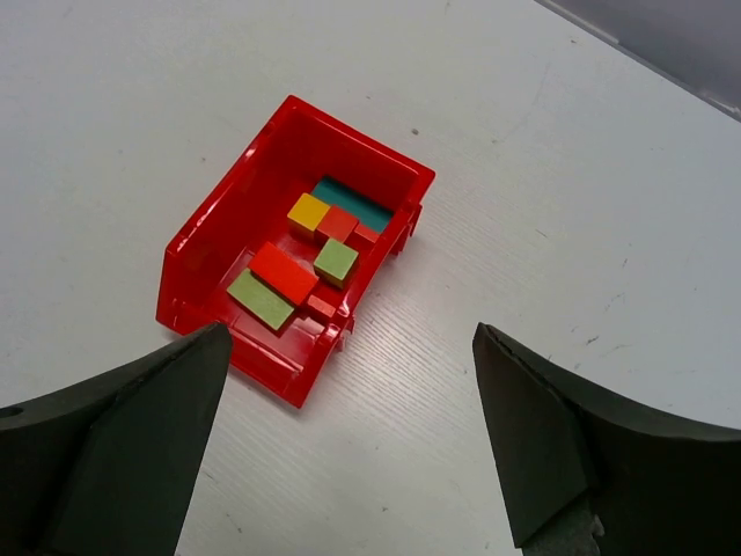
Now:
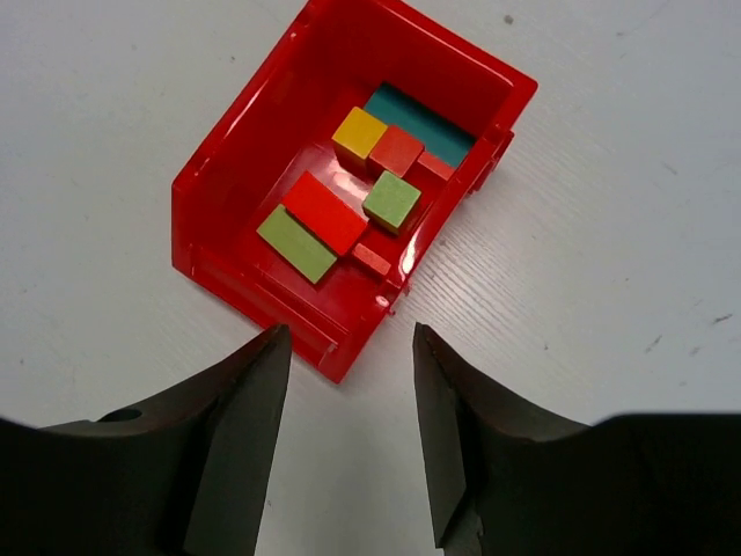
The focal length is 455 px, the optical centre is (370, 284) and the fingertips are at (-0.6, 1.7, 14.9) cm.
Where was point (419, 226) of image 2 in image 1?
[357, 277]
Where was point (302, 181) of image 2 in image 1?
[264, 249]
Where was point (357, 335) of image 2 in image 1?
[314, 359]
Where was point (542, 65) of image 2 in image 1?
[441, 162]
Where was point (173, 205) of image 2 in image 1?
[164, 266]
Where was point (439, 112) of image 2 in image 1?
[368, 195]
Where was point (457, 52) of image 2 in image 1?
[378, 153]
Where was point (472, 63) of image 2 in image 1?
[389, 159]
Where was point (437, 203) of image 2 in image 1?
[368, 258]
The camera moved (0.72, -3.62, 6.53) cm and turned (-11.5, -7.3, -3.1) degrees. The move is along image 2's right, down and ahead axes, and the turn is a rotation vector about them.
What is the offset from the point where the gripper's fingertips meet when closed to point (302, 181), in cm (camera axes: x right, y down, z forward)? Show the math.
In image 1: (264, 249)
Lens distortion: small
With the camera's turn undone = (264, 249) rotated by (11.5, 7.3, 3.1) degrees = (326, 152)
Shift in y = 152 − 181 = -29 px
Pixels from centre = 152 − 284 = -132 px
Depth = (focal length × move down − pixels from centre × move ahead) / shift = (455 × (-3.62) − (-132) × 6.53) / (-29) = (-1647.1 − (-861.96)) / (-29) = -785.14 / (-29) = 27.1 cm
Right of the camera = (x − centre x) × depth / focal length = (302 − 370) × 27.1 / 455 = -4.1 cm
Down from the camera = (y − centre y) × depth / focal length = (181 − 284) × 27.1 / 455 = -6.1 cm
From the fingertips = (right, down, depth) − fingertips = (-4.1, -6.1, 27.1) − (-0.6, 1.7, 14.9) = (-3.5, -7.8, 12.2) cm
Between the fingers? no
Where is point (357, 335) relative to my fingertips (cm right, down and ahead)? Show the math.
In image 1: (314, 359)
Lens distortion: small
With the camera's turn undone = (314, 359) rotated by (11.5, 7.3, 3.1) degrees = (371, 265)
Shift in y = 265 − 335 = -70 px
Pixels from centre = 265 − 284 = -19 px
Depth = (focal length × move down − pixels from centre × move ahead) / shift = (455 × (-3.62) − (-19) × 6.53) / (-70) = (-1647.1 − (-124.07)) / (-70) = -1523.03 / (-70) = 21.8 cm
Right of the camera = (x − centre x) × depth / focal length = (357 − 370) × 21.8 / 455 = -0.6 cm
Down from the camera = (y − centre y) × depth / focal length = (335 − 284) × 21.8 / 455 = 2.4 cm
From the fingertips = (right, down, depth) − fingertips = (-0.6, 2.4, 21.8) − (-0.6, 1.7, 14.9) = (0.0, 0.7, 6.9) cm
Between the fingers? no
